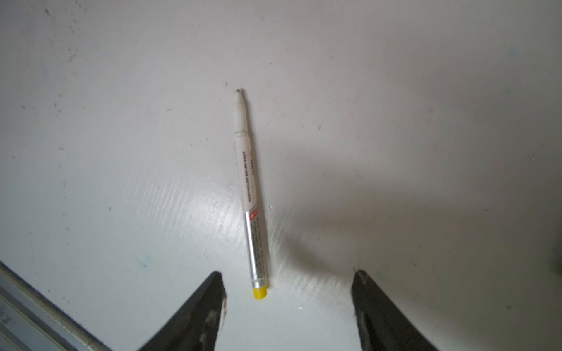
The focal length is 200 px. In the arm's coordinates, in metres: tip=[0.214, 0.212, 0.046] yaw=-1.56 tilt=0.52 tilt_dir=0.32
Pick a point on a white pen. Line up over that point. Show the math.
White pen: at (258, 274)
Where the gripper would land: (295, 254)
Gap right in the picture ≈ -0.024 m
Gap up in the picture ≈ -0.014 m
Picture right, in the arm's axes = (cos(yaw), sin(yaw)) = (cos(-1.56), sin(-1.56)) = (0.011, -1.000)
Picture up, in the arm's axes = (-sin(yaw), cos(yaw)) = (1.000, 0.011)
Move = gap right · picture right + gap up · picture up = -0.024 · (0.011, -1.000) + (-0.014) · (1.000, 0.011) = (-0.014, 0.024) m
Goal = tip + move = (0.214, 0.212) + (-0.014, 0.024) = (0.200, 0.236) m
Length of the move = √((-0.014)² + 0.024²) = 0.028 m
Already lined up (within 0.02 m)? 0.028 ≥ 0.02, so no
